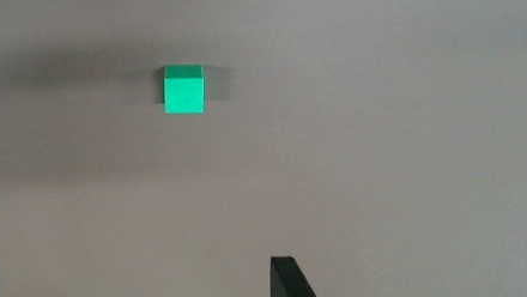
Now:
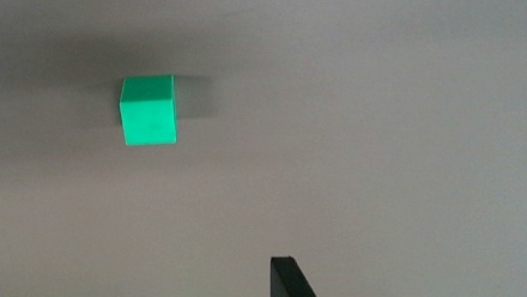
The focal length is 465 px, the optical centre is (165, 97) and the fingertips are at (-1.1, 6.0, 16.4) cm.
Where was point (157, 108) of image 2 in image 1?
[192, 85]
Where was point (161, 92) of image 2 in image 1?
[195, 73]
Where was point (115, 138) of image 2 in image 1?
[153, 113]
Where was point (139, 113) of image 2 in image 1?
[178, 87]
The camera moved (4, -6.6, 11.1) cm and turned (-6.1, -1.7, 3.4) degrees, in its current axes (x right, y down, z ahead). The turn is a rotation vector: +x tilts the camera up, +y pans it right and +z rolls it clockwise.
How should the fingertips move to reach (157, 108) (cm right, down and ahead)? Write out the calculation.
Same point in image 1: (192, 85)
Lens distortion: small
Corrected for the turn = (192, 85) rotated by (6.1, 1.7, -3.4) degrees = (204, 33)
Shift in y = 33 - 108 = -75 px
Pixels from centre = 33 - 97 = -64 px
Depth = (focal length * move down - pixels from centre * move ahead) / shift = (465 * (-6.6) - (-64) * 11.1) / (-75) = (-3069 - (-710.4)) / (-75) = -2358.6 / (-75) = 31.4 cm
Right of the camera = (x - centre x) * depth / focal length = (157 - 165) * 31.4 / 465 = -0.5 cm
Down from the camera = (y - centre y) * depth / focal length = (108 - 97) * 31.4 / 465 = 0.7 cm
Offset = (right, down, depth) - fingertips = (-0.5, 0.7, 31.4) - (-1.1, 6.0, 16.4) = (0.6, -5.3, 15.0) cm
Between the fingers? no
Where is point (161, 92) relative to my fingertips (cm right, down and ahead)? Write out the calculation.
Same point in image 1: (195, 73)
Lens distortion: small
Corrected for the turn = (195, 73) rotated by (6.1, 1.7, -3.4) degrees = (206, 21)
Shift in y = 21 - 92 = -71 px
Pixels from centre = 21 - 97 = -76 px
Depth = (focal length * move down - pixels from centre * move ahead) / shift = (465 * (-6.6) - (-76) * 11.1) / (-71) = (-3069 - (-843.6)) / (-71) = -2225.4 / (-71) = 31.3 cm
Right of the camera = (x - centre x) * depth / focal length = (161 - 165) * 31.3 / 465 = -0.3 cm
Down from the camera = (y - centre y) * depth / focal length = (92 - 97) * 31.3 / 465 = -0.3 cm
Offset = (right, down, depth) - fingertips = (-0.3, -0.3, 31.3) - (-1.1, 6.0, 16.4) = (0.8, -6.3, 14.9) cm
Between the fingers? no
